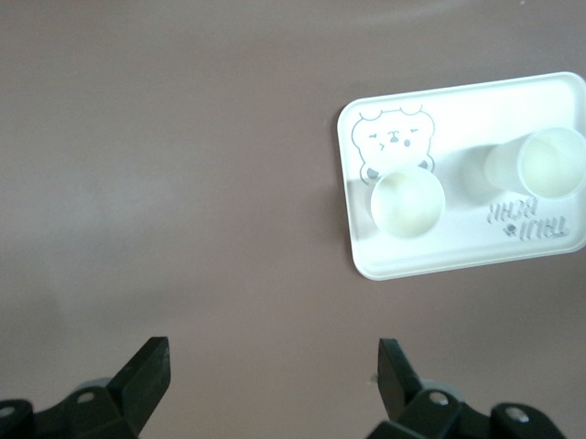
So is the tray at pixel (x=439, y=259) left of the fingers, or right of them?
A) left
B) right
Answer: B
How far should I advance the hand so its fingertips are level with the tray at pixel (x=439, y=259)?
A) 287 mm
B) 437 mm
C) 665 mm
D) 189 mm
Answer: A
